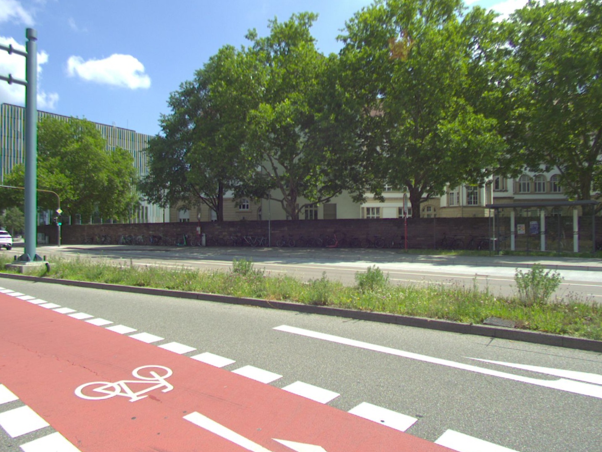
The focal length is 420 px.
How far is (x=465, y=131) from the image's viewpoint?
23138 mm

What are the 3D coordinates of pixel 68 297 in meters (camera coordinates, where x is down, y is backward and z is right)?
(1.48, -8.74, -4.96)

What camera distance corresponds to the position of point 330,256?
81.2 ft

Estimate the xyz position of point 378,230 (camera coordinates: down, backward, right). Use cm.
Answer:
(34, -3158, 576)

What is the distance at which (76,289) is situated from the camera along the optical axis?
9804 mm

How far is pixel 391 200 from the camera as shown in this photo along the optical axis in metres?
59.7

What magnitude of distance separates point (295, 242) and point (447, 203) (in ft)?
103

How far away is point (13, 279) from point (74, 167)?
43681 mm

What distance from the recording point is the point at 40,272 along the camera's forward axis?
11.7 m

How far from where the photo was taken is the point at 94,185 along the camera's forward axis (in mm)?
51169

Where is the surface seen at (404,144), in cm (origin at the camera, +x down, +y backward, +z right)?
(-537, -2872, 702)

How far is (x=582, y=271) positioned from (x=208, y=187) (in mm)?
27579

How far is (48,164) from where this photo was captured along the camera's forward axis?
159 ft

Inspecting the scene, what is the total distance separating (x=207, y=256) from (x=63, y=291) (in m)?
20.4

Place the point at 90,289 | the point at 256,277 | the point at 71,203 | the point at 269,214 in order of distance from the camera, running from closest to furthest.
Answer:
the point at 256,277 < the point at 90,289 < the point at 269,214 < the point at 71,203

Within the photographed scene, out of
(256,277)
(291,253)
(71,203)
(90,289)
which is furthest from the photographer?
(71,203)

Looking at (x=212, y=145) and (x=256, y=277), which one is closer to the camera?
(x=256, y=277)

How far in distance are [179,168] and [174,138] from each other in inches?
140

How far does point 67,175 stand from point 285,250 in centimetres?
3098

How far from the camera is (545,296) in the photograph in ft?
21.9

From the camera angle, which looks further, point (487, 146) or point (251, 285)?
point (487, 146)

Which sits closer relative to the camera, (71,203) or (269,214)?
(269,214)

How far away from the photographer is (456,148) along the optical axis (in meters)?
22.8
